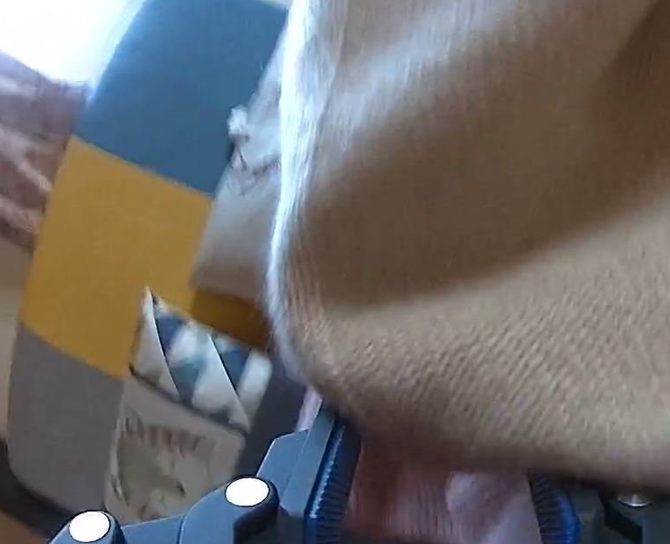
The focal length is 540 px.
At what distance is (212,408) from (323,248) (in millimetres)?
821

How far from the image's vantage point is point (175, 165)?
93.0 cm

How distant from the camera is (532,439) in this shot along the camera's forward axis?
79 millimetres

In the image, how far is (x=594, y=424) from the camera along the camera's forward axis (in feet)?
0.241

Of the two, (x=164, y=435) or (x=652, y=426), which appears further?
(x=164, y=435)

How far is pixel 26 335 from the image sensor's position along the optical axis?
0.966 metres

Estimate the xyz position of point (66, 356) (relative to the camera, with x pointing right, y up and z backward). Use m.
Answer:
(-0.535, -0.167, -0.961)

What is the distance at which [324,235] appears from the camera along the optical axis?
0.096m

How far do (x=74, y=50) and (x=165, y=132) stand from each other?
37.3 cm

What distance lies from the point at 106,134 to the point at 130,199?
0.135 m

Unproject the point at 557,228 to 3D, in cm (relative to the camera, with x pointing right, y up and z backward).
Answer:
(3.9, 0.8, -8.9)

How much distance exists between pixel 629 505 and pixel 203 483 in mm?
909

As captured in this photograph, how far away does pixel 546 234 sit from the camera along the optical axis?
90 mm

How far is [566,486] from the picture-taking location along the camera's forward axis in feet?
0.256

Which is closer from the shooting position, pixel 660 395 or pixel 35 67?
pixel 660 395

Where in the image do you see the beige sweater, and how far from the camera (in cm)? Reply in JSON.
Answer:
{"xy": [625, 116], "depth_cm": 8.7}

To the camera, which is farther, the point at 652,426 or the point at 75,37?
the point at 75,37

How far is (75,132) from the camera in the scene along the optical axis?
935mm
